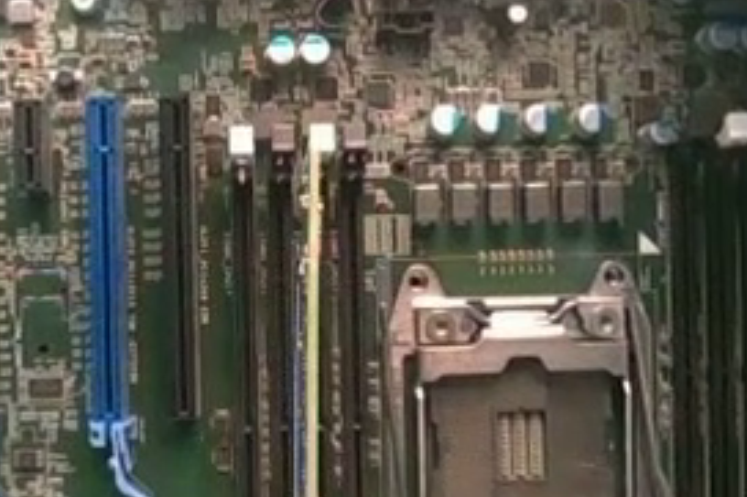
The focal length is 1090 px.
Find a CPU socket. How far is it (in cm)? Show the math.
Position in the image: (525, 473)
Edge pixels: (388, 445), (652, 438)
Size in the image = √((652 - 388)² + (445 - 438)²) = 264 px
Physical size ≈ 7.6 cm
Distance = focal length × physical size / size in the image = 1090 × 7.6 / 264 = 31.4 cm
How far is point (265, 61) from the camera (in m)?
0.31
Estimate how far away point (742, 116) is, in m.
0.29
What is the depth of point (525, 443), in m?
0.31
